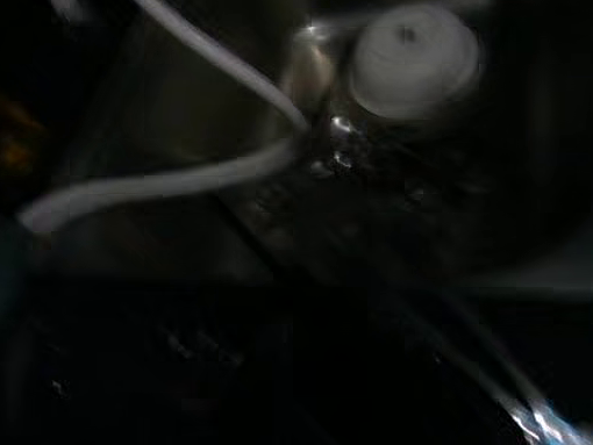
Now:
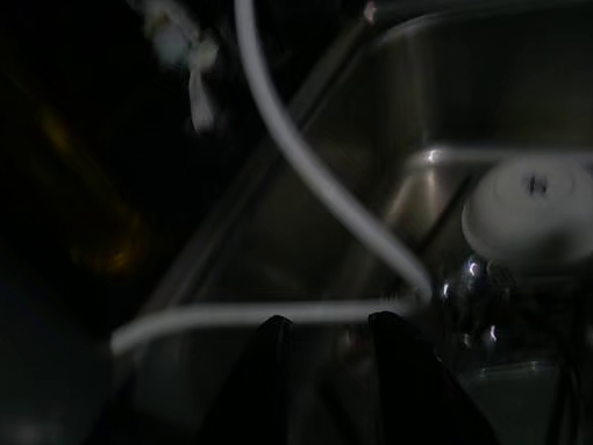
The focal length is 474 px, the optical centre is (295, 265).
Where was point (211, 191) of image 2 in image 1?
[90, 74]
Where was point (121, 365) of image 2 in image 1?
[36, 238]
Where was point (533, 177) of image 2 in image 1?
[403, 27]
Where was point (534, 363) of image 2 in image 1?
[424, 191]
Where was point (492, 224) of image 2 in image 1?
[374, 79]
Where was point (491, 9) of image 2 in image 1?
out of view
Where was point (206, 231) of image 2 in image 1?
[93, 112]
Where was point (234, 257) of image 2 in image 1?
[127, 133]
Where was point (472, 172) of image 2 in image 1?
[352, 35]
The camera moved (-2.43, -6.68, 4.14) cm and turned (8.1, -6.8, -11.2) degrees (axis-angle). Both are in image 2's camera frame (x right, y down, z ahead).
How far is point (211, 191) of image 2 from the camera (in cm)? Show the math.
Match in image 1: (90, 74)
Lens distortion: small
Corrected for the turn = (90, 74) rotated by (-8.1, 6.8, 11.2) degrees = (192, 126)
Disparity in y = 126 - 191 = -65 px
Pixels from centre = 126 - 265 = -139 px
Depth = (focal length · move down - pixels from centre · move ahead) / disparity = (474 · (-6.68) - (-139) · 4.14) / (-65) = (-3166.32 - (-575.46)) / (-65) = -2590.86 / (-65) = 39.9 cm
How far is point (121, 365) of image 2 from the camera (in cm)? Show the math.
Match in image 1: (36, 238)
Lens distortion: small
Corrected for the turn = (36, 238) rotated by (-8.1, 6.8, 11.2) degrees = (109, 263)
Disparity in y = 263 - 365 = -102 px
Pixels from centre = 263 - 265 = -2 px
Depth = (focal length · move down - pixels from centre · move ahead) / disparity = (474 · (-6.68) - (-2) · 4.14) / (-102) = (-3166.32 - (-8.28)) / (-102) = -3158.04 / (-102) = 31.0 cm
